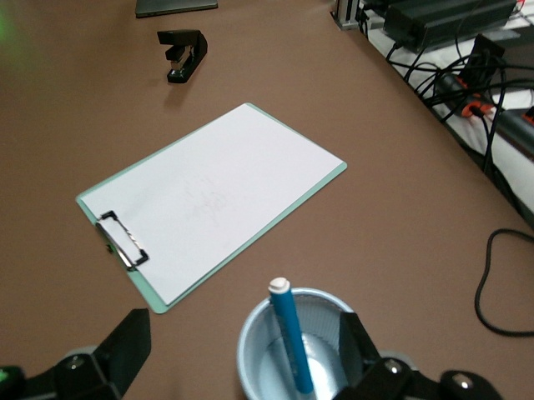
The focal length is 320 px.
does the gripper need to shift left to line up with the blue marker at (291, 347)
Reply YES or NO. NO.
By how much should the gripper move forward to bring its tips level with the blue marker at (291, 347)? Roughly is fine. 6 centimetres.
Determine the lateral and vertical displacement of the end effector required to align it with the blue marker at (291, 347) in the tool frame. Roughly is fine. Right 3 centimetres / down 5 centimetres.
